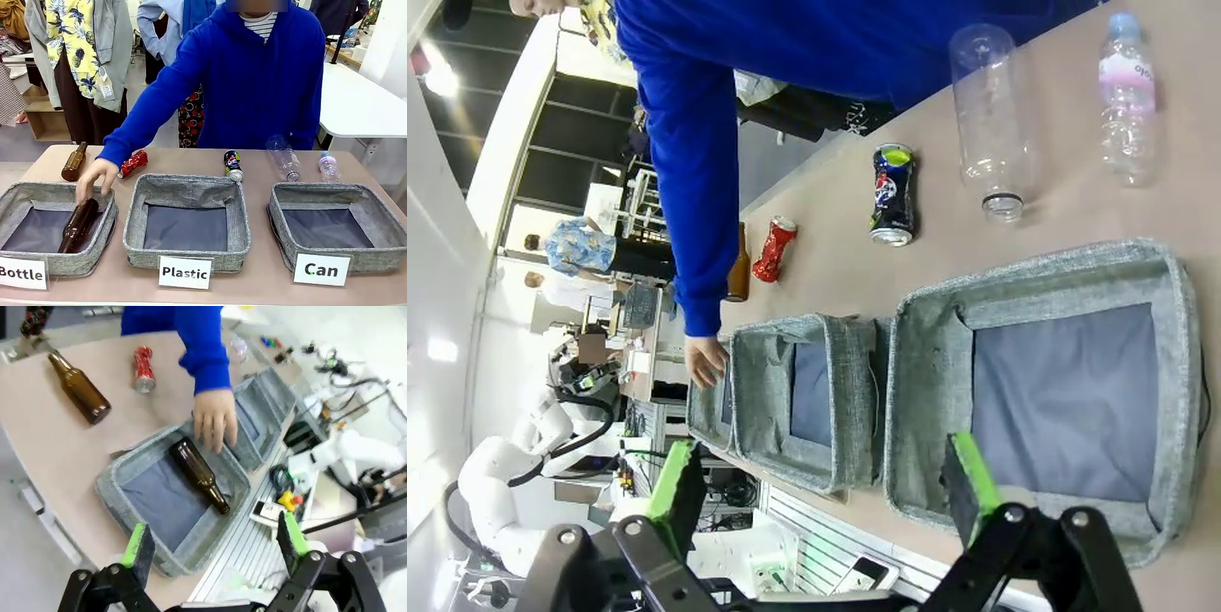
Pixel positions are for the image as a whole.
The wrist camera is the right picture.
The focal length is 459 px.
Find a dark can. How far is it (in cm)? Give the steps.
Pixel: (892, 193)
Endpoints: (875, 196), (914, 196)
Size in pixels = 914 - 875 = 39 px
True size ≈ 5.0 cm
Depth = focal length · true size / size in pixels = 459 · 5.0 / 39 = 58.8 cm
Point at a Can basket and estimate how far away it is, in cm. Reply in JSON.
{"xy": [1043, 277], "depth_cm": 35.2}
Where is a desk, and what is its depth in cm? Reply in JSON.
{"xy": [942, 253], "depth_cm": 53.3}
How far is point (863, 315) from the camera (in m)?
0.655
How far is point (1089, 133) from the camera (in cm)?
36.8
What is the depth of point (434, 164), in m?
2.496
